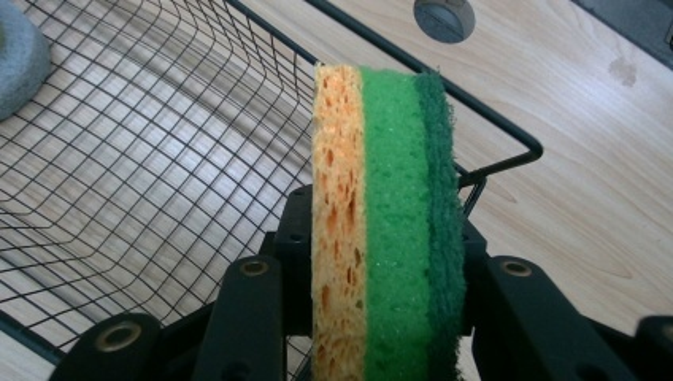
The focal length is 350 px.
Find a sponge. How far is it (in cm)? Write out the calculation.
Position in the image: (389, 281)
Edges: (313, 223), (461, 223)
Apparent size = 461 - 313 = 148 px
True size: about 3.0 cm
Distance = focal length * true size / apparent size = 350 * 3.0 / 148 = 7.1 cm
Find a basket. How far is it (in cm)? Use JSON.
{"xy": [154, 145], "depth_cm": 20.6}
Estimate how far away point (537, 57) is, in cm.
26.7
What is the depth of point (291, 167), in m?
0.216
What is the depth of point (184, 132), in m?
0.210
